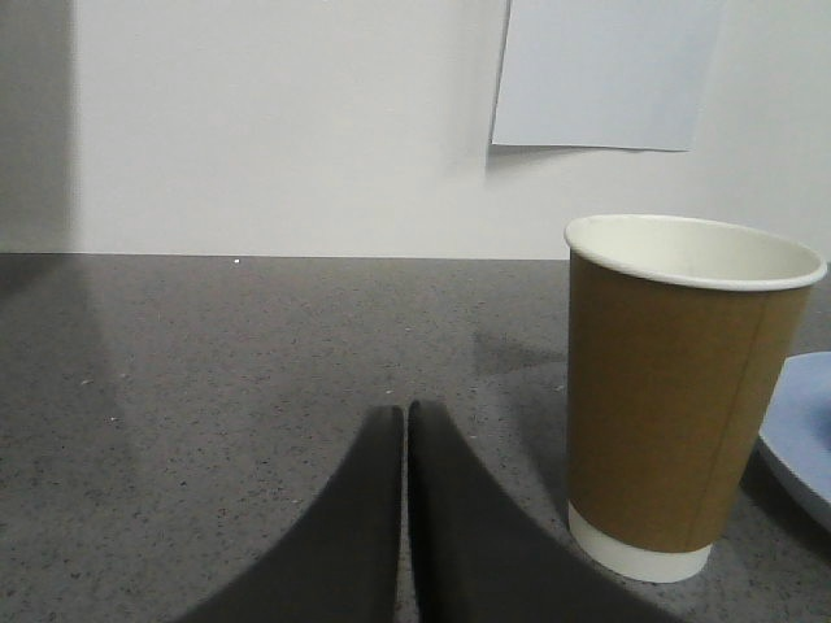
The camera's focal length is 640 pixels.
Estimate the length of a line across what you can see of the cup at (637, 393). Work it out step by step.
Actual size ≈ 14.8 cm
Edges: (578, 543), (707, 221)
Size in the image = √((707 - 578)² + (543 - 221)²) = 347 px
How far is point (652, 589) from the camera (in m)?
0.253
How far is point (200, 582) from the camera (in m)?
0.246
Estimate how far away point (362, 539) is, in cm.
7.5
